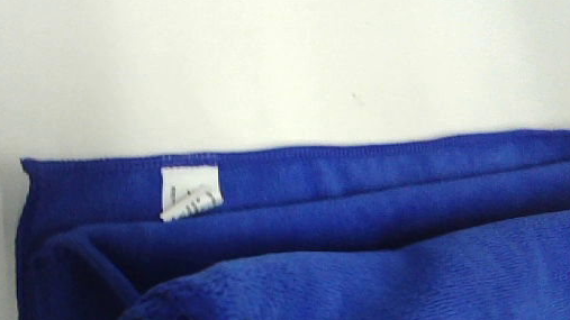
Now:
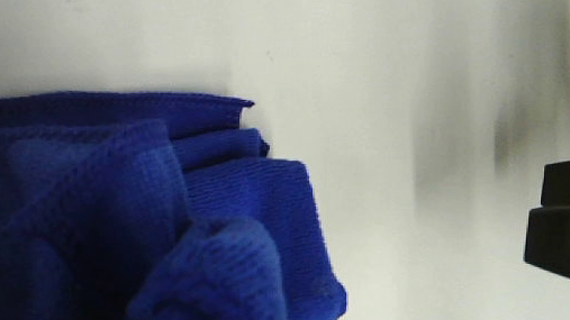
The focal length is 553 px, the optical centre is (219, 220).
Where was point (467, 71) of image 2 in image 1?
out of view
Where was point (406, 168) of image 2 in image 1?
out of view
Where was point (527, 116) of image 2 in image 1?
out of view
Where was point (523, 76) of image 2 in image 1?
out of view
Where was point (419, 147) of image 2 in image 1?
out of view
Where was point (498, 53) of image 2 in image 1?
out of view
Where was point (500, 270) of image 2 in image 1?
out of view
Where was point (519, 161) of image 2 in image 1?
out of view
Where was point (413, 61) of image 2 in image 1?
out of view
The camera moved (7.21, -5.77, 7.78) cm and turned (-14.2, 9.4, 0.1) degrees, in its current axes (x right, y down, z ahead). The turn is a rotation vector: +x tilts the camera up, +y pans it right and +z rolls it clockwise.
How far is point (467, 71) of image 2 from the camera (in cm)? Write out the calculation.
Match in image 1: out of view, so can't triangulate
Depth: about 29.3 cm
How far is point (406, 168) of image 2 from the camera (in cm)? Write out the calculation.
Match in image 1: out of view, so can't triangulate
Depth: about 27.3 cm
